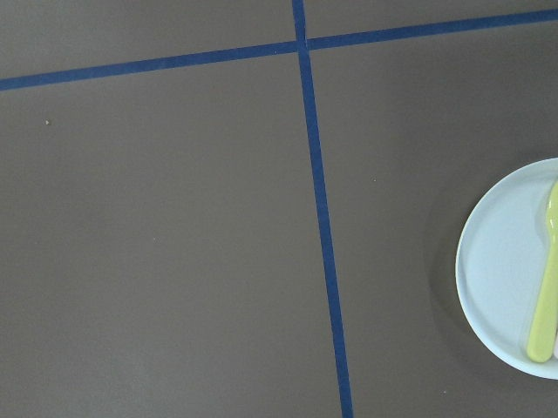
Prompt: depth of the point at (x=517, y=176)
Roughly is fine.
Response: 347 mm

Prompt: Estimate the camera's range to the point at (x=108, y=220). Roughly is fine.
Response: 363 mm

Prompt: Say the depth of the point at (x=397, y=187). Roughly is fine.
Response: 359 mm

Prompt: For this image, determine the depth of the point at (x=280, y=284). Roughly is fine.
Response: 362 mm

Prompt: How far away does the point at (x=251, y=48) sit from the point where this was shot? Roughly is fine.
Response: 357 mm

Prompt: In this picture, how far from the camera is the point at (x=18, y=216)? Roughly is fine.
Response: 364 mm

